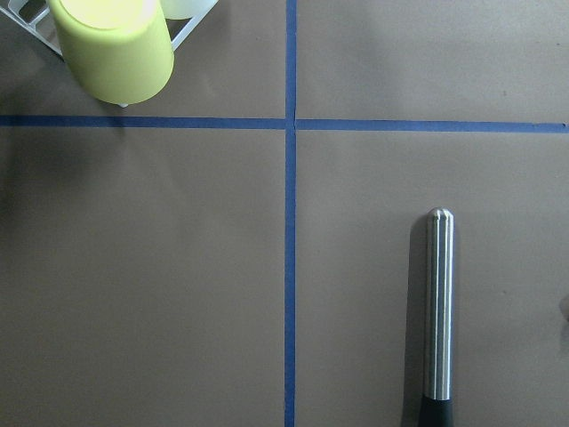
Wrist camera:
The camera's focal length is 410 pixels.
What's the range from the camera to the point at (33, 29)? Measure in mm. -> about 365 mm
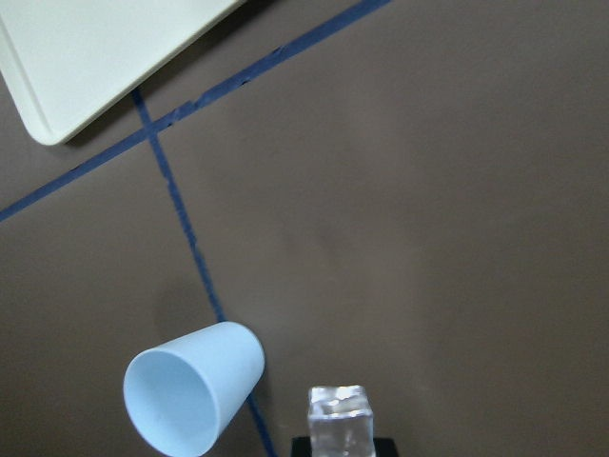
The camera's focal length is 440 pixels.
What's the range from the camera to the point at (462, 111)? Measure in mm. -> about 270 mm
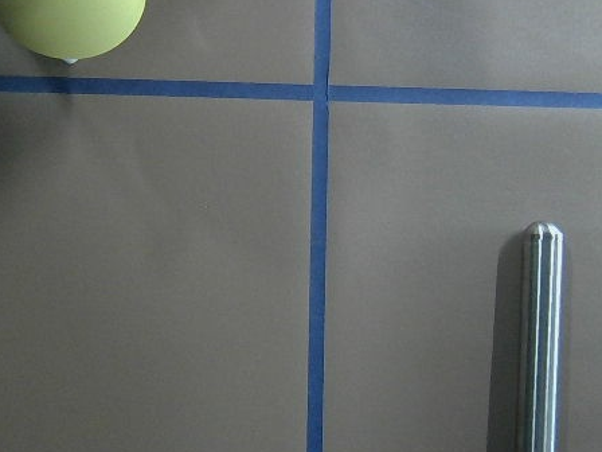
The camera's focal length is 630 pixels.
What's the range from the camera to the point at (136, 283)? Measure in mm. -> about 384 mm
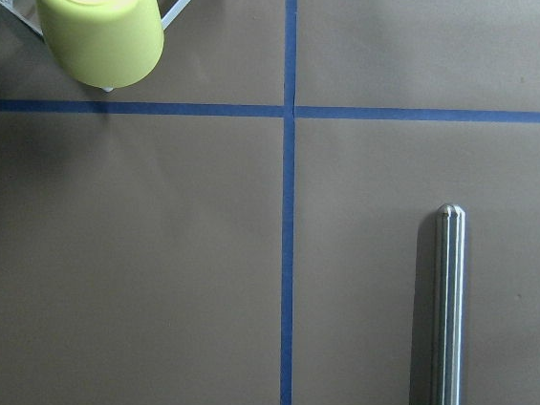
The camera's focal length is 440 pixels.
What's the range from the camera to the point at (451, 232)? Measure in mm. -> about 368 mm
